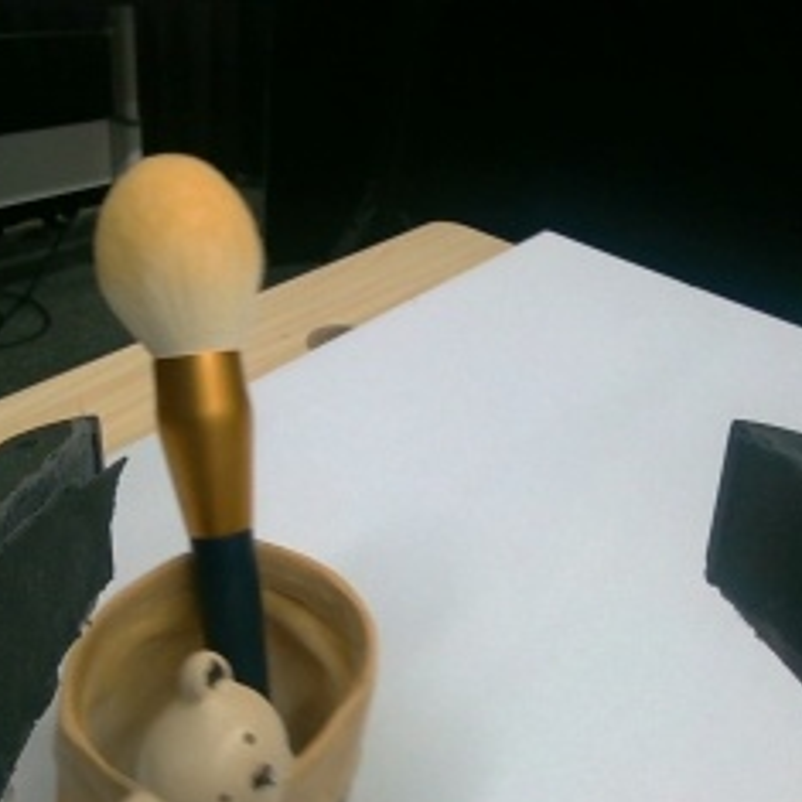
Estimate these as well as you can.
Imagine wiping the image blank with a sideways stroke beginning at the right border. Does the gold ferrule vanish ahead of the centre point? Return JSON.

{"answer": "no"}

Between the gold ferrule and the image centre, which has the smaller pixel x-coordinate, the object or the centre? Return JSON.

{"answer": "the object"}

